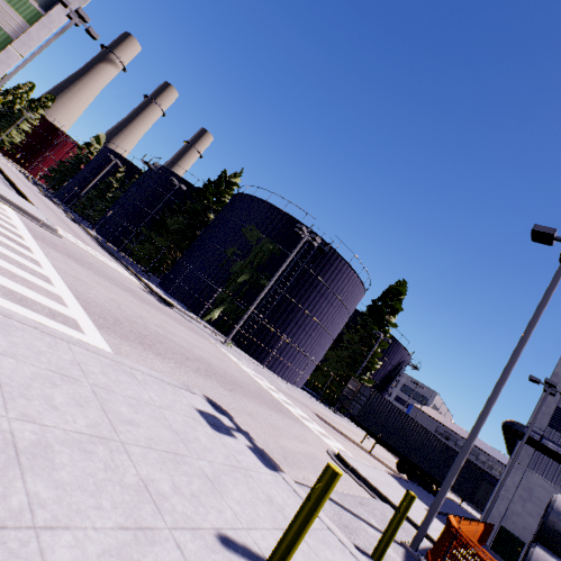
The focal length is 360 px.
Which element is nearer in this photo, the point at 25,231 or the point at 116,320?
the point at 116,320

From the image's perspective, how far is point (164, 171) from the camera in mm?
49089

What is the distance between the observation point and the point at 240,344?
31110mm

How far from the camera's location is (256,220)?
33538mm

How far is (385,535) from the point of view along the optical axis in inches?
269

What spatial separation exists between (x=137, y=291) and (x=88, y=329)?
13.3 m

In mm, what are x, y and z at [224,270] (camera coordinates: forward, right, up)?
(32495, -4879, 1005)

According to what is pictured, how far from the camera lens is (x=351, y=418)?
2636 centimetres

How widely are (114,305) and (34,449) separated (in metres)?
10.4

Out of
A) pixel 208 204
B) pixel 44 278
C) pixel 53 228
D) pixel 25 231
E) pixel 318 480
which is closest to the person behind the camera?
pixel 318 480

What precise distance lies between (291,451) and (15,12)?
33088mm

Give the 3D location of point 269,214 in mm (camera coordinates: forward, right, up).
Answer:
(33441, -951, 6273)

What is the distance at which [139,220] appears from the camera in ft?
155

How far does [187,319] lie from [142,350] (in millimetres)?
15390

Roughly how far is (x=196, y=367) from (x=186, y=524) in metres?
9.22

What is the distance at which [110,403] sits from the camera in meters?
5.15

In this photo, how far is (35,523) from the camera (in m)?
2.69

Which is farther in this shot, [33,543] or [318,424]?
[318,424]

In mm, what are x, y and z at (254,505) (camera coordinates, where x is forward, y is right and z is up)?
(5175, -334, -3089)

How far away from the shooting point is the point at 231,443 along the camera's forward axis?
22.7 feet

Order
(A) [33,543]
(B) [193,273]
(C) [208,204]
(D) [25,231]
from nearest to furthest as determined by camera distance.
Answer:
(A) [33,543] < (D) [25,231] < (B) [193,273] < (C) [208,204]

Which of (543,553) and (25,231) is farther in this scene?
(25,231)

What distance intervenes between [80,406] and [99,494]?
146cm
